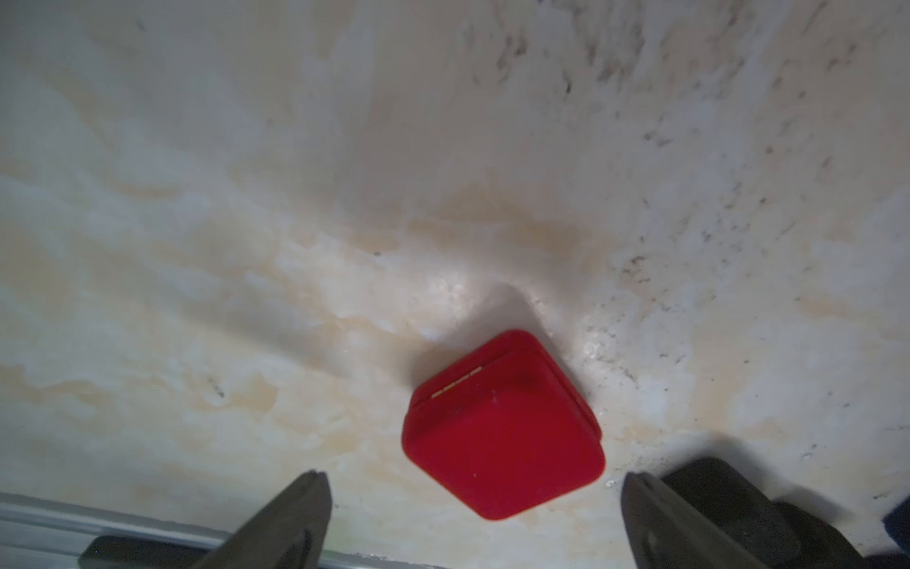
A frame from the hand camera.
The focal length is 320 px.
[INFO] Camera frame vertical offset sign from the tool axis for the loose red box near (503, 428): up
[INFO] left or right from the fingertips to the loose red box near (503, 428): right
[INFO] fingertip approach offset of the loose red box near (503, 428): 9 millimeters
